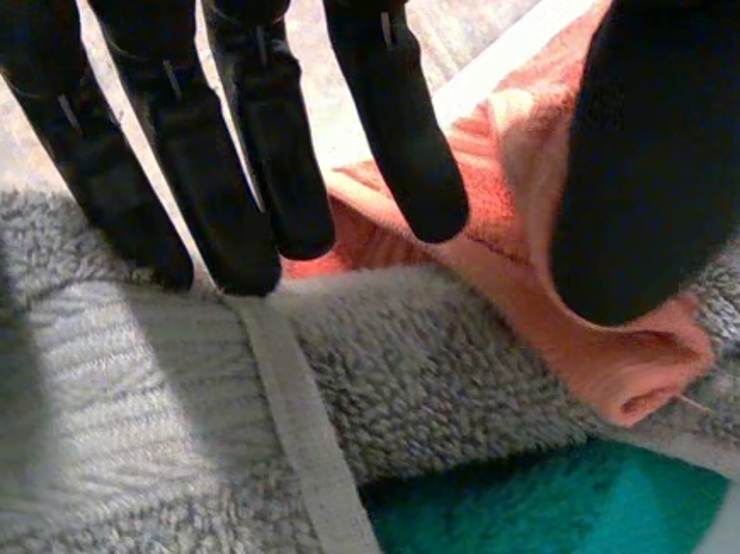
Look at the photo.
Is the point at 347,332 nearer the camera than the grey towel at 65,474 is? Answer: Nope
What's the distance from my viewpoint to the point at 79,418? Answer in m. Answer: Approximately 0.102 meters
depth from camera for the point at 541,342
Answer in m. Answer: Approximately 0.117 meters
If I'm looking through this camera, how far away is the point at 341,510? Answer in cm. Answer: Approximately 10.3 centimeters
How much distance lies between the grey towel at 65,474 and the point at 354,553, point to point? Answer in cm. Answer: Approximately 4.6 centimeters
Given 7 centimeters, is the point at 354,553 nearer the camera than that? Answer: Nope
